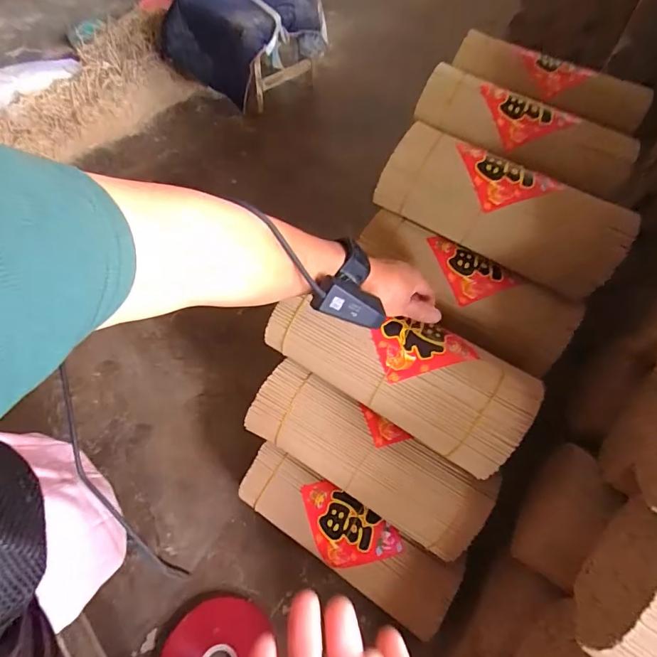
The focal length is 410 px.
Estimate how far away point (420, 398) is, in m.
0.47
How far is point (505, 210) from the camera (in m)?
0.53
